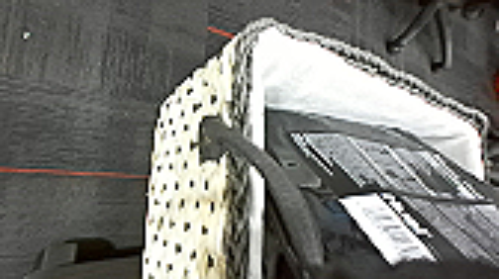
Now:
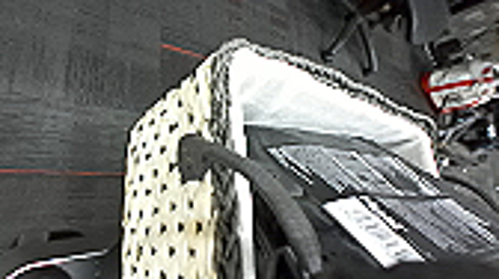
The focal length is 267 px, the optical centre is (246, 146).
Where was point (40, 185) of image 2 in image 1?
[70, 187]
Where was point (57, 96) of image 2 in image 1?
[93, 86]
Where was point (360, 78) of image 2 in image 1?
[428, 74]
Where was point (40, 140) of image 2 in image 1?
[72, 137]
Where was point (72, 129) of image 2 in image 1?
[107, 124]
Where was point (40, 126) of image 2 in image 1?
[72, 120]
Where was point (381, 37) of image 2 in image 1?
[459, 25]
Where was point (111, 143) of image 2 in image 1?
[147, 143]
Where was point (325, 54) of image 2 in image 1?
[391, 45]
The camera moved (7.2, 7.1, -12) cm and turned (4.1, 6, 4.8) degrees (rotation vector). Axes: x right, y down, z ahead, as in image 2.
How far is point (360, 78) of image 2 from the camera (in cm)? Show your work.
In image 1: (428, 74)
Lens distortion: small
With the camera's turn undone = (428, 74) rotated by (-4.1, -6, -4.8) degrees = (382, 85)
Shift in x = 382 - 360 = 22 px
Pixels from centre = 382 - 246 = 136 px
Depth = (focal length * move right - pixels from centre * move ahead) / shift = (267 * 7.2 - 136 * (-12)) / 22 = (1922.4 - (-1632)) / 22 = 3554.4 / 22 = 161.6 cm
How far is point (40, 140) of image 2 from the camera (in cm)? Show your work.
In image 1: (72, 137)
Lens distortion: small
With the camera's turn undone = (72, 137) rotated by (-4.1, -6, -4.8) degrees = (29, 173)
Shift in y = 173 - 140 = 33 px
Pixels from centre = 173 - 146 = 27 px
Depth = (focal length * move down - pixels from centre * move ahead) / shift = (267 * 7.1 - 27 * (-12)) / 33 = (1895.7 - (-324)) / 33 = 2219.7 / 33 = 67.3 cm
